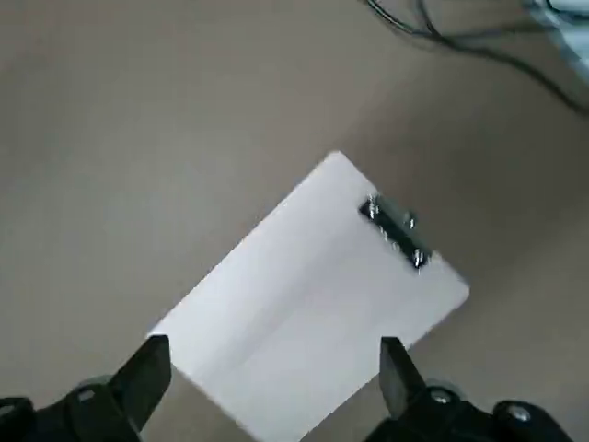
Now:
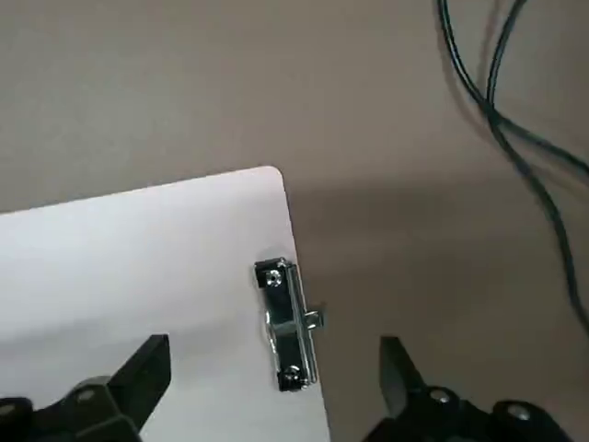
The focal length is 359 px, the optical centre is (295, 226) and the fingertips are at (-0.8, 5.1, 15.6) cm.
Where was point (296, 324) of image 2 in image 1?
[403, 230]
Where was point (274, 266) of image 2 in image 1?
[368, 202]
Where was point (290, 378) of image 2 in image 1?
[417, 262]
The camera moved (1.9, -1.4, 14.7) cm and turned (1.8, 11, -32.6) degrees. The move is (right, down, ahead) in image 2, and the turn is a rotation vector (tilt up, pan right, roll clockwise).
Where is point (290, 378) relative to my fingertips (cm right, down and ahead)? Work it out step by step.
Same point in image 1: (417, 262)
Lens distortion: small
With the camera's turn undone = (417, 262) rotated by (-1.8, -11, 32.6) degrees = (308, 311)
Shift in y = 311 − 378 = -67 px
Pixels from centre = 311 − 226 = 85 px
Depth = (focal length × move down − pixels from centre × move ahead) ÷ shift = (359 × (-1.4) − 85 × 14.7) ÷ (-67) = (-502.6 − 1249.5) ÷ (-67) = -1752.1 ÷ (-67) = 26.2 cm
Right of the camera ≈ -0.4 cm
Down from the camera ≈ 11.2 cm
From the fingertips = (right, down, depth) − fingertips = (-0.4, 11.2, 26.2) − (-0.8, 5.1, 15.6) = (0.4, 6.1, 10.6) cm
Would the fingertips close on that exact spot? no
